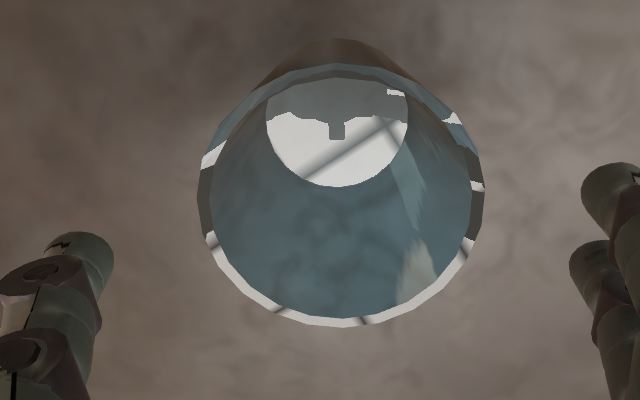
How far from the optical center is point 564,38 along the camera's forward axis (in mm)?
185

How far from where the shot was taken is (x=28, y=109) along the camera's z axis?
0.203m

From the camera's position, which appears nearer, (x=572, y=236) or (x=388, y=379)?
(x=572, y=236)

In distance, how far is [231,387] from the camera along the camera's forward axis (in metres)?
0.265

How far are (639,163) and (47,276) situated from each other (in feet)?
0.775

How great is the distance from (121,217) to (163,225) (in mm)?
21

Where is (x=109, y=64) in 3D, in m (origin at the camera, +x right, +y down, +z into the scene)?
(-0.092, -0.059, 0.194)

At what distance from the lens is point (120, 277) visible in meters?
0.237

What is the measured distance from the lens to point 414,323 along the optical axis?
243 millimetres

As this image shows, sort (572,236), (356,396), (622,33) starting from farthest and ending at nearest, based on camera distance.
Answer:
(356,396) → (572,236) → (622,33)

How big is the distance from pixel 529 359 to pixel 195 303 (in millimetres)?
189

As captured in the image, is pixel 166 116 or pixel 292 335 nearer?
pixel 166 116

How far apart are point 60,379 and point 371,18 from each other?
0.165m

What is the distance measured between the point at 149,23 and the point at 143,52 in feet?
0.041

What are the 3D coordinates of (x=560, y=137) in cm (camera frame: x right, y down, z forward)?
(10.9, -2.8, 20.1)

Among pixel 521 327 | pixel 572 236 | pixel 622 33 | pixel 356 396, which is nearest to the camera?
pixel 622 33

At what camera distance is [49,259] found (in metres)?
0.113

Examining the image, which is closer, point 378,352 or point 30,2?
point 30,2

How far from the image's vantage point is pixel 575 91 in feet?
0.633

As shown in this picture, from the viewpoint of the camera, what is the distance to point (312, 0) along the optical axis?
0.596 feet

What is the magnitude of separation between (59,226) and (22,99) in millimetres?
64

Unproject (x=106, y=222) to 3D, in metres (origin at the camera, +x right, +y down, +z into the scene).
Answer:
(-0.108, 0.011, 0.224)

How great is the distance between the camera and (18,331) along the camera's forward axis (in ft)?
0.278
